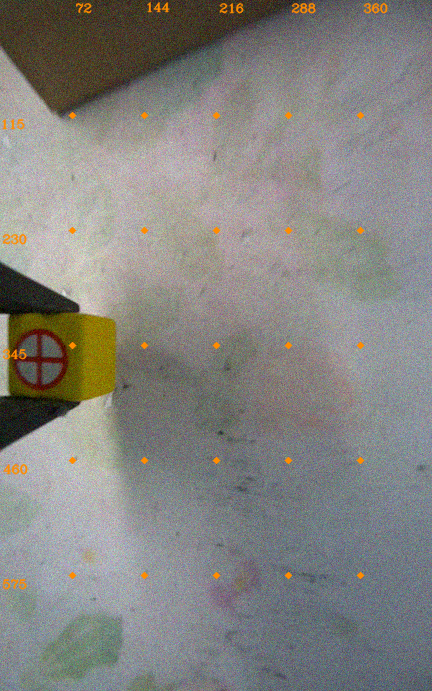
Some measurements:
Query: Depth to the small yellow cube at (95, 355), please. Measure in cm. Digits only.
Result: 8.6
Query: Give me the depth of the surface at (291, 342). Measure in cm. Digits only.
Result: 11.1
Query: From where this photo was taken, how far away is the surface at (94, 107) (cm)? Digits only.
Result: 12.7
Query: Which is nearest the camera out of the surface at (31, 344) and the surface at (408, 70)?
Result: surface at (31, 344)
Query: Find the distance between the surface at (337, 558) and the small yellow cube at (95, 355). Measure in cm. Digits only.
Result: 12.9
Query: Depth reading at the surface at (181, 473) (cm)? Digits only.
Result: 11.8
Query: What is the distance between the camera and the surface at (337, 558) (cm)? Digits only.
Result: 10.7
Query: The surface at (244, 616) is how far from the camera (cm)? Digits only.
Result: 11.3
